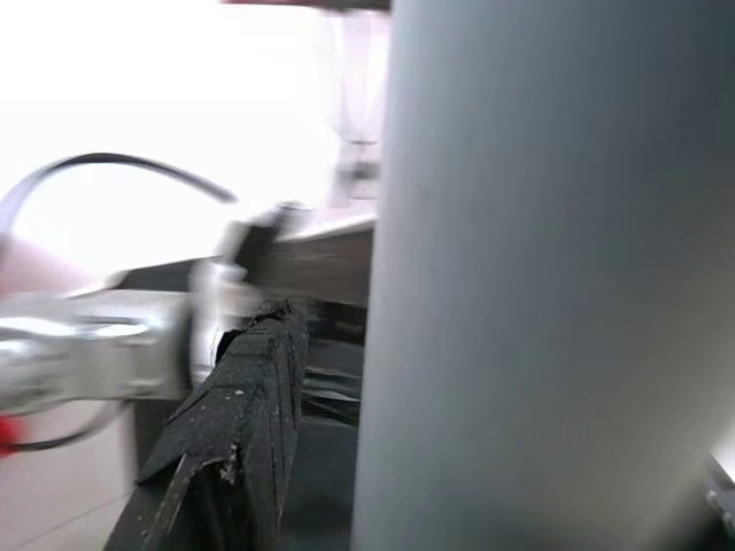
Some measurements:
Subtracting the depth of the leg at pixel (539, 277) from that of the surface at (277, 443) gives 2 cm.
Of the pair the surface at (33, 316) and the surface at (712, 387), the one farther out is the surface at (33, 316).
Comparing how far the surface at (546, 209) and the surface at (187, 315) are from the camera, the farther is the surface at (187, 315).
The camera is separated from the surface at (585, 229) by 5 cm.
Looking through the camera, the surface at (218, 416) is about 7 cm away.
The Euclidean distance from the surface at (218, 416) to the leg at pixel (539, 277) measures 5 cm.
